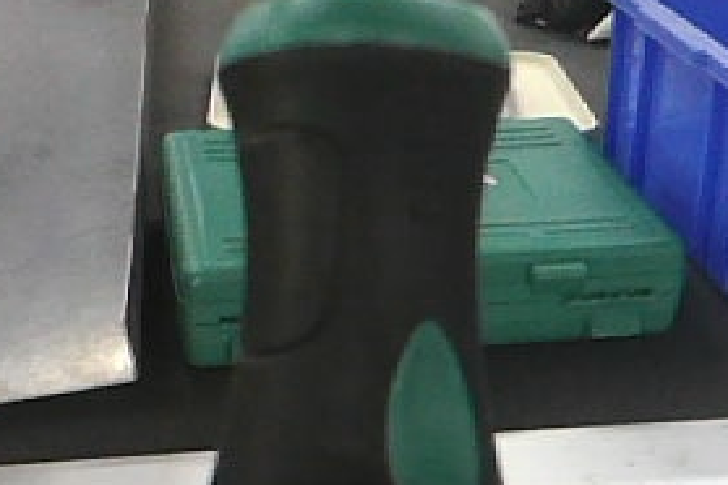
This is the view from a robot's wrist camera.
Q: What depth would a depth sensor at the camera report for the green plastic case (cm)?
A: 84.9 cm
